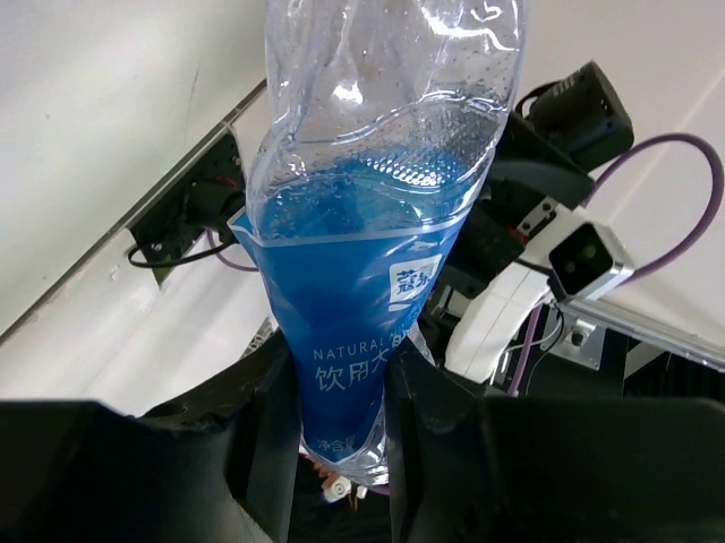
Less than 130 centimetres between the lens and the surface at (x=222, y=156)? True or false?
True
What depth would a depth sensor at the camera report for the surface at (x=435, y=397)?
Approx. 8.0 centimetres
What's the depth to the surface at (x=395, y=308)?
Approx. 10.9 centimetres
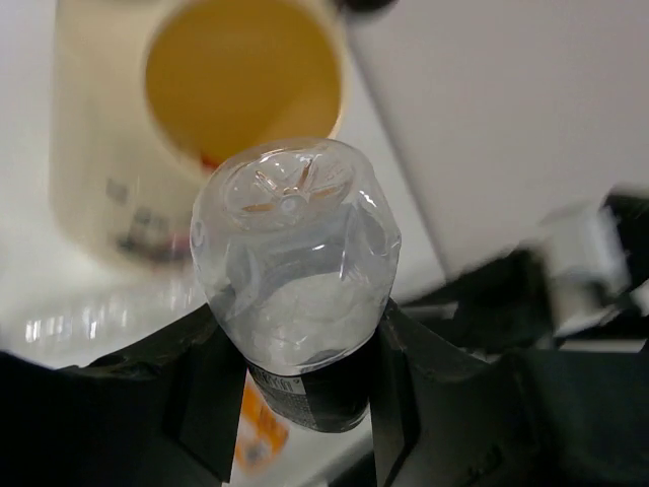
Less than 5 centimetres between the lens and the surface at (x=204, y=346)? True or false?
False
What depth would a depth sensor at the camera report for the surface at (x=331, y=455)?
Approx. 53.1 centimetres
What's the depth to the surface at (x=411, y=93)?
Approx. 72.8 centimetres
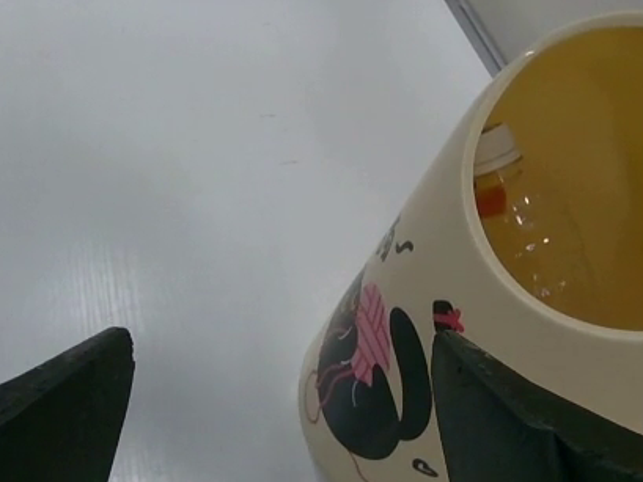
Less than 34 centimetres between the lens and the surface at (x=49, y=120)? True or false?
False
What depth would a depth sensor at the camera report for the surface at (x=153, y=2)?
Approx. 69.5 centimetres
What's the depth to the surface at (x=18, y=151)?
Approx. 52.6 centimetres
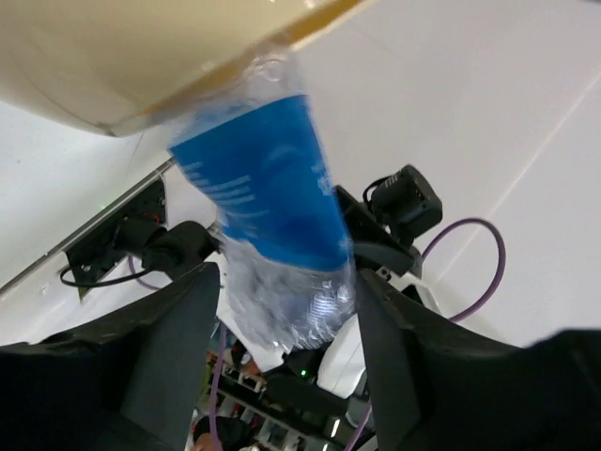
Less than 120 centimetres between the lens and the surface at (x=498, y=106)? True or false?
True
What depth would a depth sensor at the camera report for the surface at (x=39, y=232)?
Approx. 43.8 centimetres
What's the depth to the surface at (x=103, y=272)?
Approx. 57.2 centimetres
